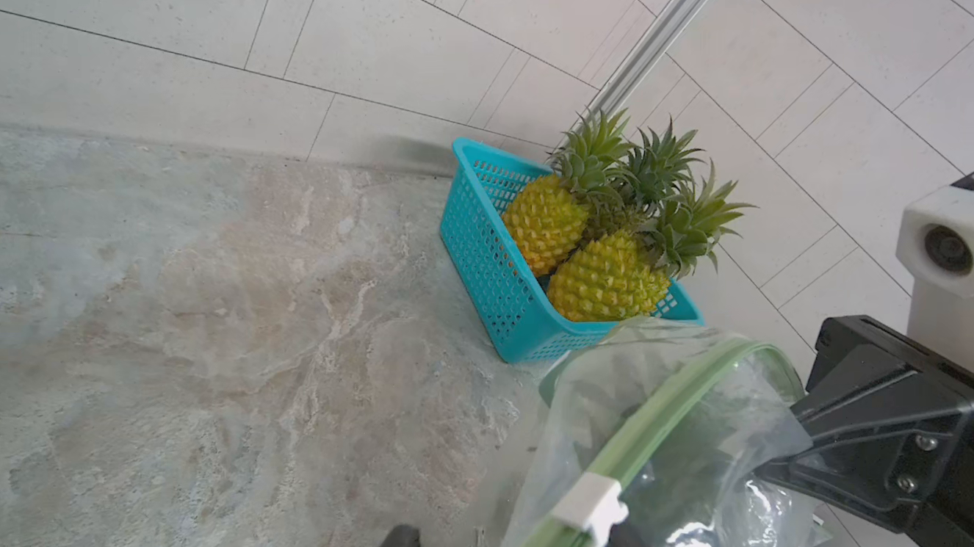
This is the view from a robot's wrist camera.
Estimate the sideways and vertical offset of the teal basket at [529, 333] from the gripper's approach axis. 12 millimetres to the right, 193 millimetres down.
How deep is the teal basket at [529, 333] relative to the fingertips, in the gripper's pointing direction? Around 337 millimetres.
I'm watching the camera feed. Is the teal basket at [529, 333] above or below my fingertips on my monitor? Above.
